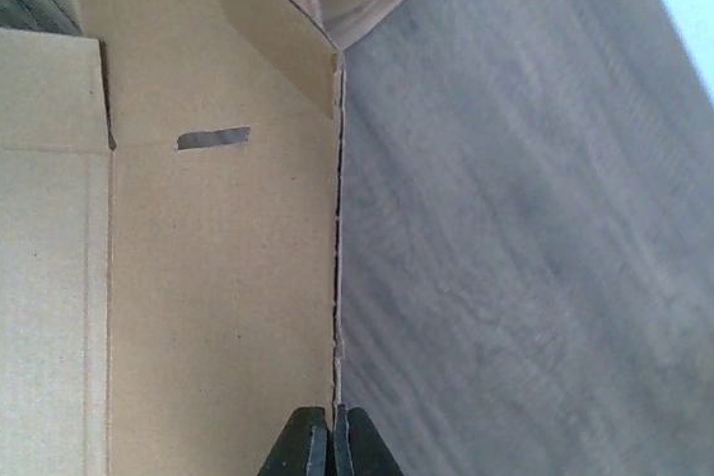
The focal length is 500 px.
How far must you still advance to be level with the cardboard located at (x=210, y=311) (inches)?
3.2 inches.
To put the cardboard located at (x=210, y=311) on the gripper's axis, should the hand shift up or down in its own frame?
Down.
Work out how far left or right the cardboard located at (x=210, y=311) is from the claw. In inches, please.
1.6 inches left.
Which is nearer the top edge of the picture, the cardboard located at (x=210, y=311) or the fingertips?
The cardboard located at (x=210, y=311).
